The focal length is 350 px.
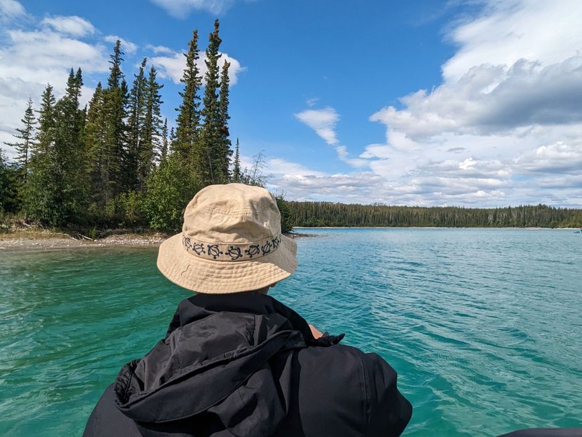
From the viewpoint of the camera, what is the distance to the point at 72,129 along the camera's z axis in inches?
1592

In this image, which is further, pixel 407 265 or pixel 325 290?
pixel 407 265

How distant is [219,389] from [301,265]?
20786 mm

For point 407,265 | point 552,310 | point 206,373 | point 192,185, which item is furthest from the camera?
point 192,185

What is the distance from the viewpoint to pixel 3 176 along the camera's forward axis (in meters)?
36.5

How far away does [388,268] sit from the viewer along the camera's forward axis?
69.0 feet

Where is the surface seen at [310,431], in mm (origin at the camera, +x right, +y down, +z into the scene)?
(75, 811, 1335)

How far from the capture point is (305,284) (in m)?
15.3

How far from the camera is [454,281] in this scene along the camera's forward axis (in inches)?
643

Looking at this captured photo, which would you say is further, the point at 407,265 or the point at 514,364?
the point at 407,265

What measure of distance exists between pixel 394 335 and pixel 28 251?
1036 inches

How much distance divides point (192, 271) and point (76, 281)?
15.0m

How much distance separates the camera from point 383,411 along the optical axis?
1382 mm

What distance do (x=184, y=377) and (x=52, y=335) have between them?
8.58m

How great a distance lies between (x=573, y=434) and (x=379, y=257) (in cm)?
2665

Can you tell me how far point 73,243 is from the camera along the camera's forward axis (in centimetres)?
3124

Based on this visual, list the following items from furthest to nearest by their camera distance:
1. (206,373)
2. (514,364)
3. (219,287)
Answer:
(514,364) > (219,287) > (206,373)

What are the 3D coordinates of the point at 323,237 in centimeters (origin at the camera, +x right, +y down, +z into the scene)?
(581, 339, 6148)

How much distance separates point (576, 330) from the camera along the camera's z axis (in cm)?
895

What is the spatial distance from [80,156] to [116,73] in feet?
75.9

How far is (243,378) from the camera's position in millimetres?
1294

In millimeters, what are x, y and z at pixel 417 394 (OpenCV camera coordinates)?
(2046, 2854, 5634)

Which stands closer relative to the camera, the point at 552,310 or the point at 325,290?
the point at 552,310
